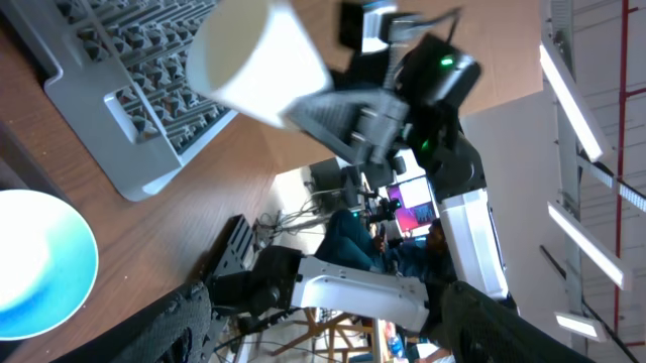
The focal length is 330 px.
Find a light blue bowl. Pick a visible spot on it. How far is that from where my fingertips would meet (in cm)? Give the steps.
Where the fingertips would meet: pixel (322, 297), depth ≈ 9.5 cm
Light blue bowl: pixel (47, 243), depth ≈ 31.5 cm
Forward = object depth − fingertip depth = 31.5 − 9.5 = 22.0 cm
Right of the fingertips ≈ -26.9 cm
Down from the fingertips ≈ 2.6 cm
Total distance = √(forward² + right² + down²) = √(22.0² + (-26.9)² + 2.6²) = 34.8 cm
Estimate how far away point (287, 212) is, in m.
3.01
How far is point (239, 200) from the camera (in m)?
0.72
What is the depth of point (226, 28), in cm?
19.8
